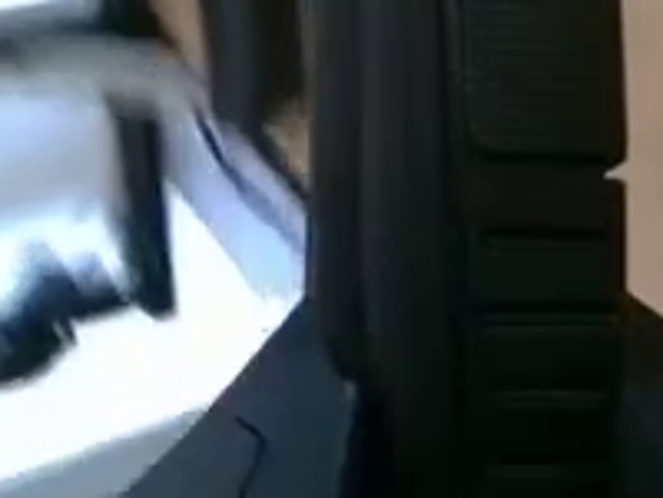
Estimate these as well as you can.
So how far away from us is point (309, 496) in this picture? About 0.065 metres from the camera.
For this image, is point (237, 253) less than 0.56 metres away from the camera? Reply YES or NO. NO.
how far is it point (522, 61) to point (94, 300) About 0.840 metres.
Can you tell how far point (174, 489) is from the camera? Estimated at 0.065 metres.
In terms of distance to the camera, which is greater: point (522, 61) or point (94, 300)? It's point (94, 300).
